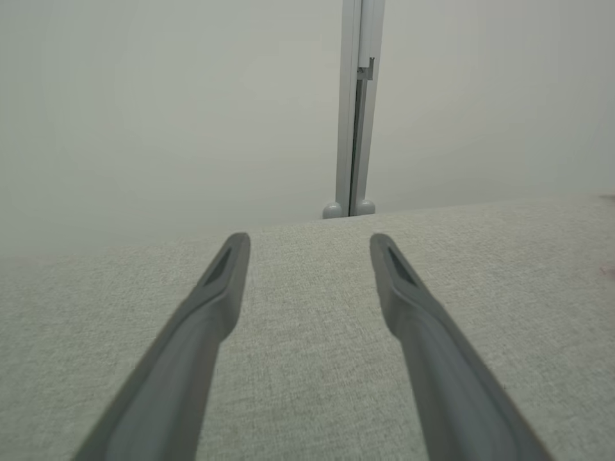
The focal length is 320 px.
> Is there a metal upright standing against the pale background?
Yes, a metal upright stands against the pale background.
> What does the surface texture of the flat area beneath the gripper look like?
Finely speckled, like woven fabric
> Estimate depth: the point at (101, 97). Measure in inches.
approx. 18.8 inches
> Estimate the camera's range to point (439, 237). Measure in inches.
approx. 11.1 inches
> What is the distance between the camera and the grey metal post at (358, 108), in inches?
approx. 22.6 inches
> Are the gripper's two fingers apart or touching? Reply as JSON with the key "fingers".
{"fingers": "apart"}
